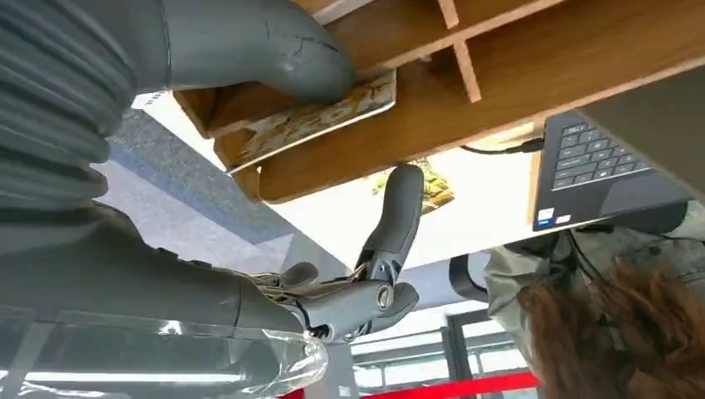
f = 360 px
Q1. Estimate depth: point (252, 232).
A1. 1.98 m

Q2. Estimate depth: point (160, 160).
A2. 1.46 m

Q3. Estimate depth: point (484, 294).
A3. 0.90 m

